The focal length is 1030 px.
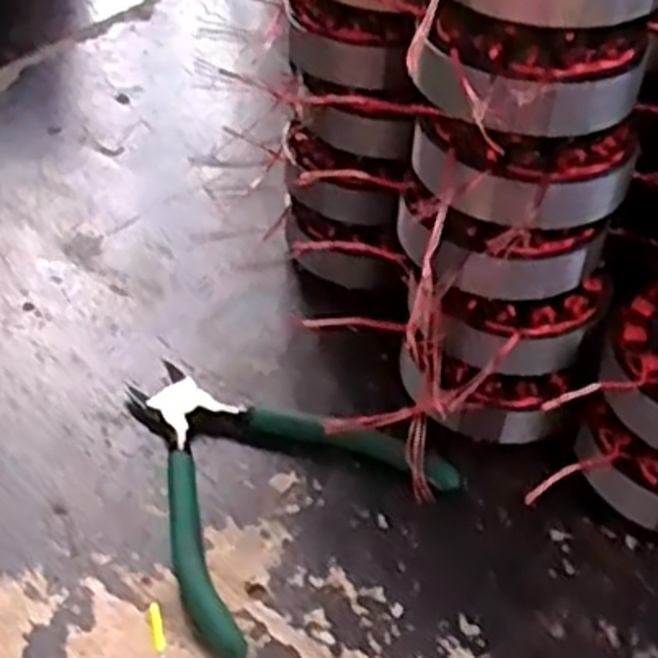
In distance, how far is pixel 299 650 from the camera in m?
0.397

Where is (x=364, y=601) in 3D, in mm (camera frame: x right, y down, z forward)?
(14, 107, 413)

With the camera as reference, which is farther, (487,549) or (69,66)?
(69,66)

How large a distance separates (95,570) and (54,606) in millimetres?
21

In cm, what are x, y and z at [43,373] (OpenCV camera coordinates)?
(-13.5, 2.1, 48.9)

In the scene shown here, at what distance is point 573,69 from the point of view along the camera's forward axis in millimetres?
361

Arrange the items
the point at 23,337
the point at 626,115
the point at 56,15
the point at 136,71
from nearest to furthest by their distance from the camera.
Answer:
1. the point at 626,115
2. the point at 23,337
3. the point at 136,71
4. the point at 56,15

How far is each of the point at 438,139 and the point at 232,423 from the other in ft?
0.533

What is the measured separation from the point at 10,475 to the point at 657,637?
272mm

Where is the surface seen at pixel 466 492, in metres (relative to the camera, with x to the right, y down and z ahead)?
(0.059, 0.071, 0.453)

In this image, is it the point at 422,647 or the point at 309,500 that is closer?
the point at 422,647

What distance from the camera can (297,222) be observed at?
0.540 metres

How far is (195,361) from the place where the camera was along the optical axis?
1.656 ft

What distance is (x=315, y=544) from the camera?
1.417 feet

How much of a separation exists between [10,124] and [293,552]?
0.352 meters

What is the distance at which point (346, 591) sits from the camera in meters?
0.415

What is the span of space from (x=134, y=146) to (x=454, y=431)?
28.9 centimetres

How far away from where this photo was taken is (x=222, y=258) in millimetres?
541

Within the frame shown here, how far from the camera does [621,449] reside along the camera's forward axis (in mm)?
432

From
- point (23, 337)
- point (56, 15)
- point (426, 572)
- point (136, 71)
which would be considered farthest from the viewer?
point (56, 15)

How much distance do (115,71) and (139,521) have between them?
14.07 inches

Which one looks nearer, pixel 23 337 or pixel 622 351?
pixel 622 351

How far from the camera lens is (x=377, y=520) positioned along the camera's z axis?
17.39 inches
